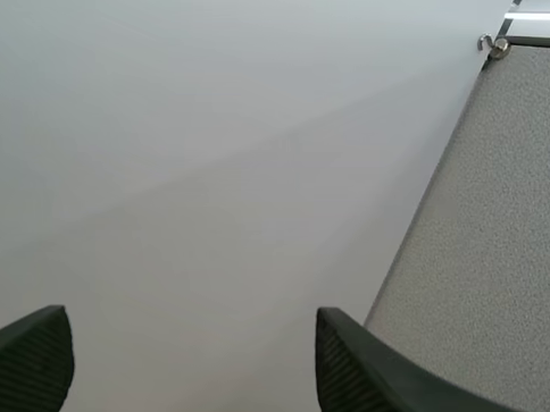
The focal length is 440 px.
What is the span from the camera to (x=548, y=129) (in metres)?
0.39

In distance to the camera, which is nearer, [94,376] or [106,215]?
[106,215]

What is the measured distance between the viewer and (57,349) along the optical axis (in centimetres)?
10.2

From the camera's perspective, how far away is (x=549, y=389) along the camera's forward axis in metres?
0.38

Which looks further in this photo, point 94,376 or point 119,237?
point 94,376

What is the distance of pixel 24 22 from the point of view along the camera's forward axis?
301 millimetres

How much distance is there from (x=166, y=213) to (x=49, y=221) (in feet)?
0.34

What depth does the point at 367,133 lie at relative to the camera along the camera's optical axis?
44.5cm

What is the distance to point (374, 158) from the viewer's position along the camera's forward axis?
0.46 meters

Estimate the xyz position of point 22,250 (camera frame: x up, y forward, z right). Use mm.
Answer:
(-39, 375, -225)

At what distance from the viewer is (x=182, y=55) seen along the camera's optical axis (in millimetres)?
349

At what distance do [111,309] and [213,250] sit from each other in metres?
0.12

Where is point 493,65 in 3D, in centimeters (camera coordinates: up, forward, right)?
(13.6, 43.7, 21.1)

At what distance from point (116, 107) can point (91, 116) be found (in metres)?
0.02

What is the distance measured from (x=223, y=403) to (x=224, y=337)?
0.341ft

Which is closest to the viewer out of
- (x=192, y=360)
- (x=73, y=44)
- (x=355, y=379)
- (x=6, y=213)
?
(x=355, y=379)

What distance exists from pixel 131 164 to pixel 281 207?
6.11 inches

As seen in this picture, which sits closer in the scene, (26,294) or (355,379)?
(355,379)

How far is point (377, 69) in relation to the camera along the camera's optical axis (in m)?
0.41

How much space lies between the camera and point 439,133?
47.3 cm

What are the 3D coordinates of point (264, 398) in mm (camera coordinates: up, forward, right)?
(-249, 566, -14)

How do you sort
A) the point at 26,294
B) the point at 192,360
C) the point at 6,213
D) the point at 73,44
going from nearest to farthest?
the point at 73,44 < the point at 6,213 < the point at 26,294 < the point at 192,360

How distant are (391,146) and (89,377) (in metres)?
0.40
